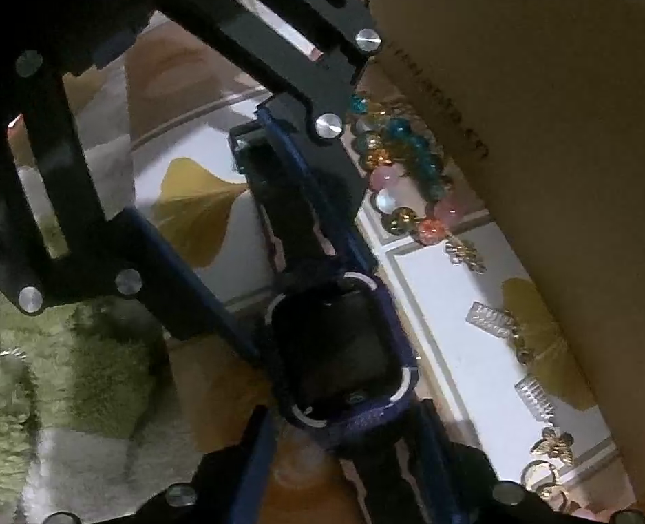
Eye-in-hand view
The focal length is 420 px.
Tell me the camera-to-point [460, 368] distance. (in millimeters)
Approximately 141 millimetres.
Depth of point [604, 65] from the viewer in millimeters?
Approximately 79 millimetres.
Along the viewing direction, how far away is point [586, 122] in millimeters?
Approximately 94 millimetres.
